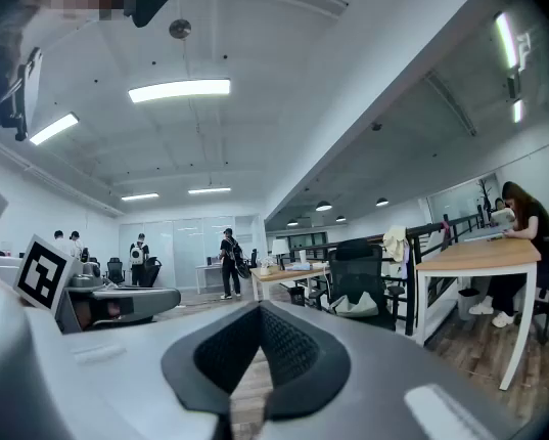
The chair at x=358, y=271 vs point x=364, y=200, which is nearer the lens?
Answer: The chair at x=358, y=271.
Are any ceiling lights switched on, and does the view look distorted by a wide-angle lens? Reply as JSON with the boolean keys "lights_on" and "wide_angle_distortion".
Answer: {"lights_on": true, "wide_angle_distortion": true}
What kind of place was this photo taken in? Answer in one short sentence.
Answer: It was taken in a large, open office-like room with desks and a wood-look floor.
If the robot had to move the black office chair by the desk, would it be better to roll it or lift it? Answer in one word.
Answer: Roll
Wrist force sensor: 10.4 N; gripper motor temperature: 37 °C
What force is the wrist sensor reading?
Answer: 10.4 N
